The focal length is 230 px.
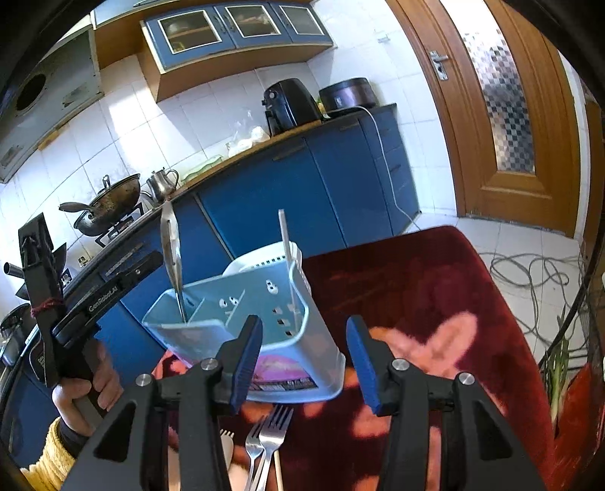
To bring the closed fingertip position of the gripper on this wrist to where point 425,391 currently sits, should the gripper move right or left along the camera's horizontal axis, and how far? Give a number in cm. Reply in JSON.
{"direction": "right", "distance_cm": 3.8}

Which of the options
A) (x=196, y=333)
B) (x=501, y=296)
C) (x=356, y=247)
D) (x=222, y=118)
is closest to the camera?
(x=196, y=333)

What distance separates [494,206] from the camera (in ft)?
3.313

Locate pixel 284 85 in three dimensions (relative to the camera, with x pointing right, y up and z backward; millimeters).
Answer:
(-87, 847, -869)

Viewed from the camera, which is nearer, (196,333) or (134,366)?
(196,333)

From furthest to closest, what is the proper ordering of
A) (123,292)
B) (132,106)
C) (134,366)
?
(132,106), (134,366), (123,292)

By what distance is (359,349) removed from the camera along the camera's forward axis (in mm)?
88

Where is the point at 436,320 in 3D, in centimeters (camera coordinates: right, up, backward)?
(15.3, -6.7, -22.9)

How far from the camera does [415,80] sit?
0.886 metres

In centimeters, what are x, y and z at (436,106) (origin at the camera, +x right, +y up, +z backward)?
(73.9, 86.3, -91.0)

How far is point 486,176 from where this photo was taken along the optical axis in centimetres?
94.8

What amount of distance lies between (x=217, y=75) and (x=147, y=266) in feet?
4.201

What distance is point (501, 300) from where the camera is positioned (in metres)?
0.201

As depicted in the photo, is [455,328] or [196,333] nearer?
[196,333]

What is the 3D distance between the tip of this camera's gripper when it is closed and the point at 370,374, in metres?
0.060

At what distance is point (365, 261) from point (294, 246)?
127 mm

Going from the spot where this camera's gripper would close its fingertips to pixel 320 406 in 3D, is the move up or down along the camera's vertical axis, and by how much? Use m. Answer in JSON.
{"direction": "down", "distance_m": 0.112}

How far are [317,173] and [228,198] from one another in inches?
15.05

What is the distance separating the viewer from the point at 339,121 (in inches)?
34.10

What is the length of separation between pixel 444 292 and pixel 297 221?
66.9 cm

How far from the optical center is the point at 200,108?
94.8 centimetres

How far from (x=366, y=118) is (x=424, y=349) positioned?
114.9 centimetres

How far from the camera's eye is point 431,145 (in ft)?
3.637

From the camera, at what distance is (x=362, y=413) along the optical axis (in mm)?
181

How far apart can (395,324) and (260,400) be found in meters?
0.183

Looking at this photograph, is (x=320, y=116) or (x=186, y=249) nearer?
(x=186, y=249)

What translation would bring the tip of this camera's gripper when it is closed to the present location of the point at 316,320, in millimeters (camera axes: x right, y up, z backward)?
(11, -14, -68)
